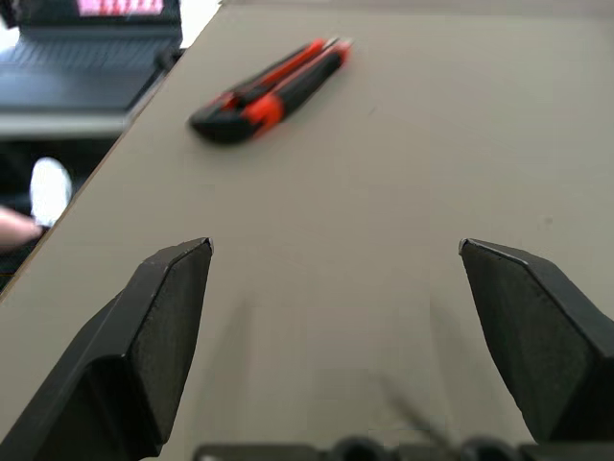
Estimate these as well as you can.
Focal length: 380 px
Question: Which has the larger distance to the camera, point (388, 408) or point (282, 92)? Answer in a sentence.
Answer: The farther one is point (282, 92).

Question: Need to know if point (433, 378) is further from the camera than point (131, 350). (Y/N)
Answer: Y

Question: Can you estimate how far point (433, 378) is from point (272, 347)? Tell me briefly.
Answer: Approximately 0.054 m.

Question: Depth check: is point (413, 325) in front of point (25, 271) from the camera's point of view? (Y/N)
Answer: Y

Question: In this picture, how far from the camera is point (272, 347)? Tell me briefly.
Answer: Looks like 0.134 m.

